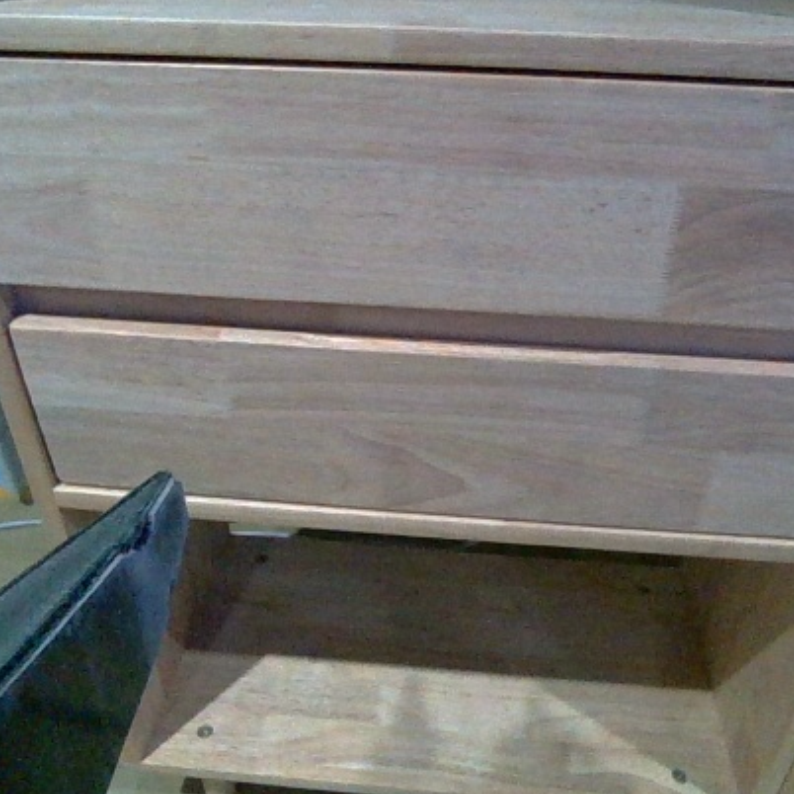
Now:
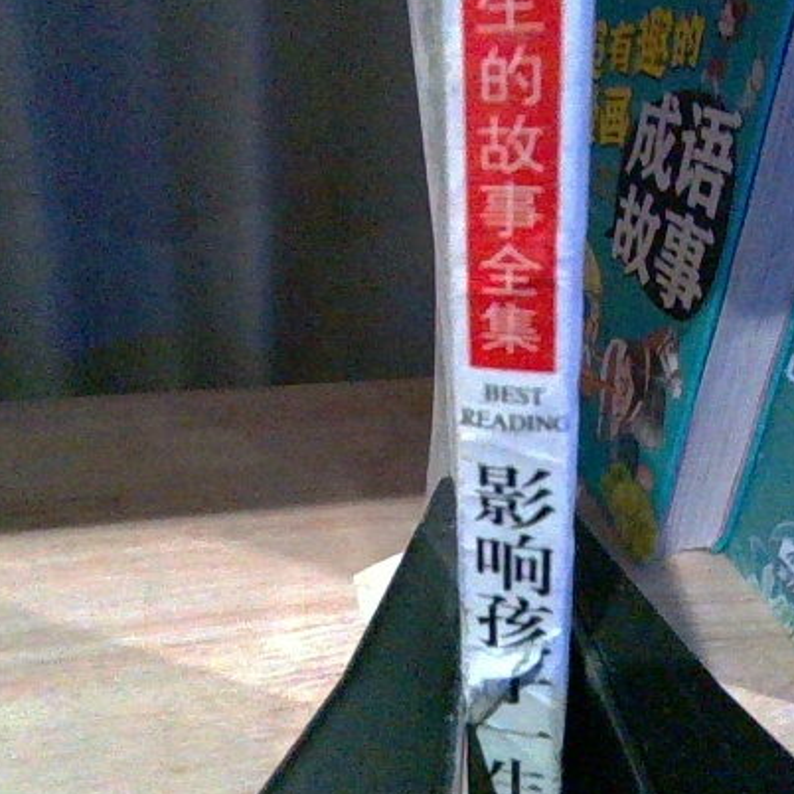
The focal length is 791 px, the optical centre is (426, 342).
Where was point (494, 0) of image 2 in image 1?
out of view
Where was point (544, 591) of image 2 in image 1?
moved
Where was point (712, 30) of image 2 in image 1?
out of view
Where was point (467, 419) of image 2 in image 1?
moved
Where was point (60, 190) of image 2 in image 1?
out of view
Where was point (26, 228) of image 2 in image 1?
out of view
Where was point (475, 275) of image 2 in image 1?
out of view
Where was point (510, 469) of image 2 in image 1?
moved
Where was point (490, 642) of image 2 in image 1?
moved
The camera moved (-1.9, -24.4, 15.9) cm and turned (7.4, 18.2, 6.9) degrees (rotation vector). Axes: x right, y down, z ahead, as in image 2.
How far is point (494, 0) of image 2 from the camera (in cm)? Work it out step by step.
Match in image 1: out of view, so can't triangulate
Estimated depth ≈ 5.8 cm
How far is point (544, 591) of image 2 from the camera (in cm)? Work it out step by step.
Match in image 1: it moved, so can't triangulate
Estimated depth ≈ 6.6 cm
